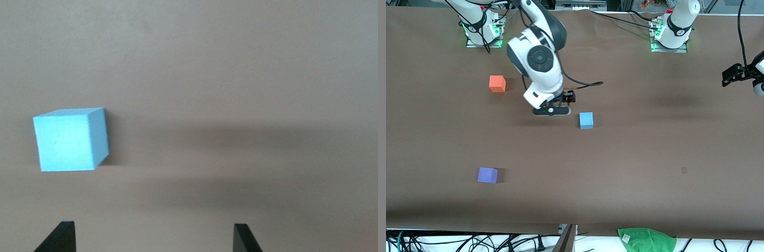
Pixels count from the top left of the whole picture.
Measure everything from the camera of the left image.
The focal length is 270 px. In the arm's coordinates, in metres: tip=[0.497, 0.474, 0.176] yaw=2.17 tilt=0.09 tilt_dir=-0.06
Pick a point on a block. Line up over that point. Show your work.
Block: at (70, 140)
Going straight down, the gripper lands at: (172, 150)
Error right in the image ≈ -0.103 m
Error up in the image ≈ 0.029 m
Image right, in the arm's axes = (cos(yaw), sin(yaw)) = (cos(2.17), sin(2.17)) = (-0.564, 0.826)
Image up, in the arm's axes = (-sin(yaw), cos(yaw)) = (-0.826, -0.564)
Move = error right × image right + error up × image up = -0.103 × (-0.564, 0.826) + 0.029 × (-0.826, -0.564) = (0.034, -0.101) m
Goal = tip + move = (0.497, 0.474) + (0.034, -0.101) = (0.531, 0.373) m
Distance to move = √(0.034² + (-0.101)²) = 0.107 m
Already lined up (within 0.02 m)? 0.107 ≥ 0.02, so no
